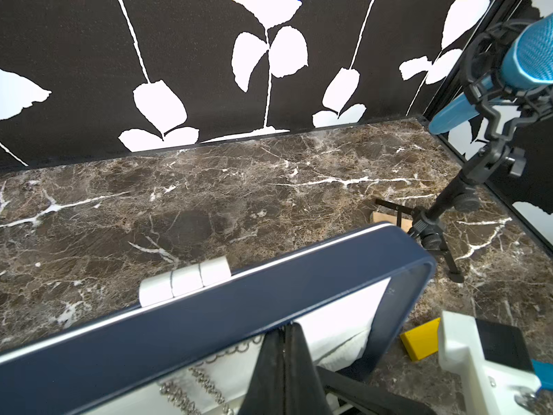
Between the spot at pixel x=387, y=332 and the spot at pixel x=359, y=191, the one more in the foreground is the spot at pixel x=387, y=332.
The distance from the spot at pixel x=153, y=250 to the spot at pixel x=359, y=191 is 35 cm.
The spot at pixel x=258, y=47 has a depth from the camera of 39 cm.
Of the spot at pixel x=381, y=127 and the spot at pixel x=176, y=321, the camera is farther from the spot at pixel x=381, y=127.
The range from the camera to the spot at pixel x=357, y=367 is 20 cm.
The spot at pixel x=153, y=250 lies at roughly 34 cm from the camera.
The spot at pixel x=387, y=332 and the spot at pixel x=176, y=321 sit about 14 cm from each other.
